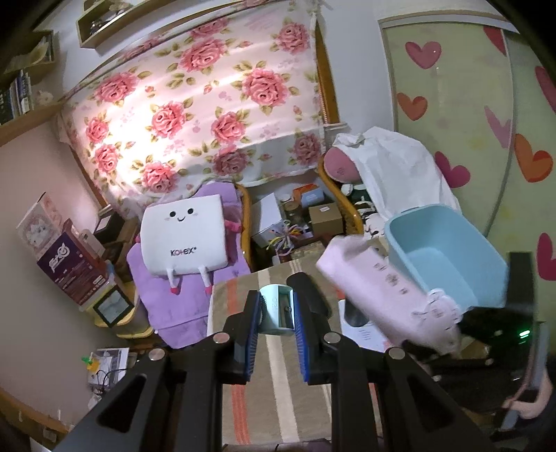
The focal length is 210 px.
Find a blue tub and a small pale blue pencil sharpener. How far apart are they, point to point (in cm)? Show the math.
Blue tub: at (437, 248), depth ≈ 50.8 cm
Small pale blue pencil sharpener: at (277, 322), depth ≈ 10.6 cm
Offset across the image ≈ 49.0 cm
Depth offset = 50.8 − 10.6 = 40.2 cm
Total distance = √(offset across the image² + depth offset²) = √(49.0² + 40.2²) = 63.4 cm
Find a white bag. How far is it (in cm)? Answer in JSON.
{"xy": [400, 175], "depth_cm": 77.6}
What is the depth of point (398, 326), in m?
0.173
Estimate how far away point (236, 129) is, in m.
0.927
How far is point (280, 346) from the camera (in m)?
0.454
